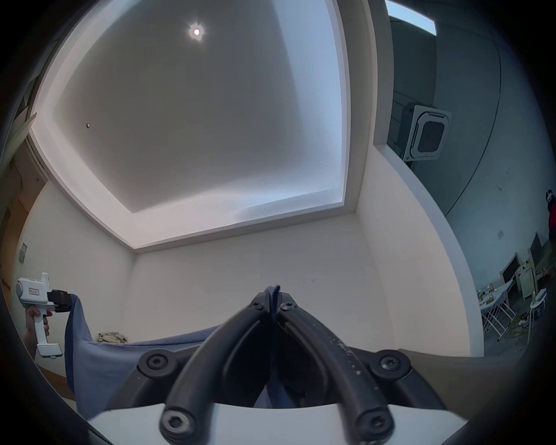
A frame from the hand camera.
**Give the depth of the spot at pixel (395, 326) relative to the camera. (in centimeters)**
90 centimetres, roughly.

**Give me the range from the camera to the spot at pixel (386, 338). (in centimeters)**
I'd estimate 90 centimetres.

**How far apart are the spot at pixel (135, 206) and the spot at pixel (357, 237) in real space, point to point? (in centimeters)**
Close to 253 centimetres.

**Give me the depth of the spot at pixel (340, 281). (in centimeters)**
The depth is 128 centimetres.

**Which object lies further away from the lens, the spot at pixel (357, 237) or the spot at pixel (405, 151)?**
The spot at pixel (405, 151) is further away.

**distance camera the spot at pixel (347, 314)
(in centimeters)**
That's 112 centimetres.

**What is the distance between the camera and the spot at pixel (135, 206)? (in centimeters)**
Its depth is about 152 centimetres.

